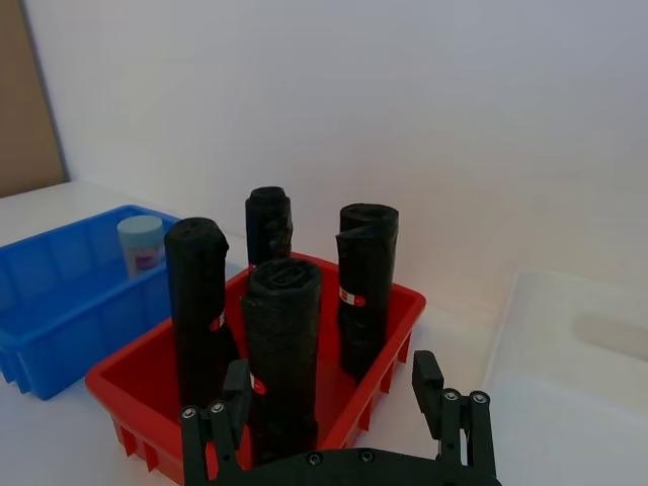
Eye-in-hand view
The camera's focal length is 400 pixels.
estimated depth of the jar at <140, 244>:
45.0 centimetres
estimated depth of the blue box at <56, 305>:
45.2 centimetres
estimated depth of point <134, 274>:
47.0 centimetres
